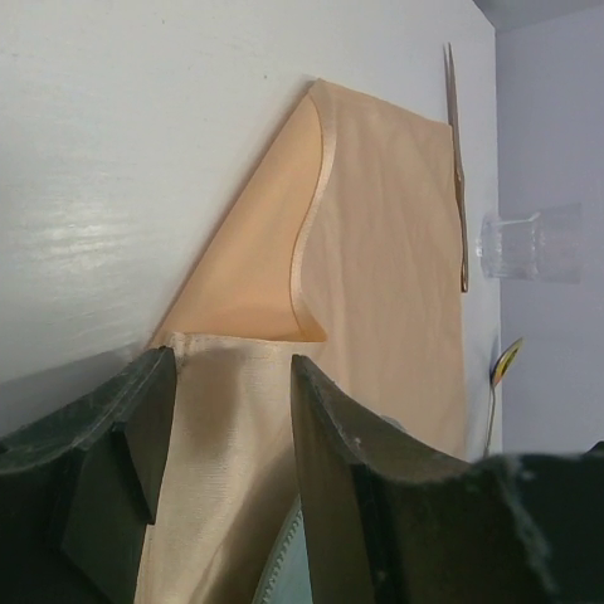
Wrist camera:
(1) What forward advance puts the fingertips level with the brown knife? Measure in millimetres.
Solution: 346
(2) How far to the side of the end effector does the brown knife lie? Measure in millimetres. Positive means right.
Solution: 170
(3) Tell me how far into the scene the cloth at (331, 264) sits, measured from the camera. Measure in millimetres.
Solution: 247
(4) Determine the left-right offset of the cloth from the fingertips. Measure in millimetres. Use signs: + is right.
Solution: 45
